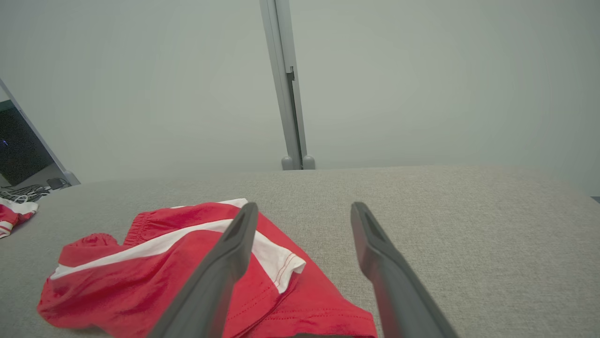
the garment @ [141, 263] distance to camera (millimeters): 209
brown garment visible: NO
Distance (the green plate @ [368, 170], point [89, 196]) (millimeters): green plate not found
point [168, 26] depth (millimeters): 596
